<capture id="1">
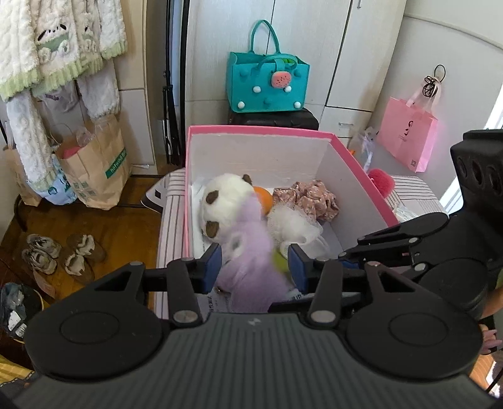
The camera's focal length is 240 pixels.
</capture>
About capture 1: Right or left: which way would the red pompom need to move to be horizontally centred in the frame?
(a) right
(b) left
b
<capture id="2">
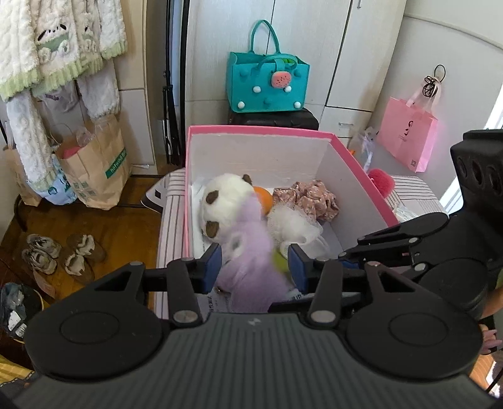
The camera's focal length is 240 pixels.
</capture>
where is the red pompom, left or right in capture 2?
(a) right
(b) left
a
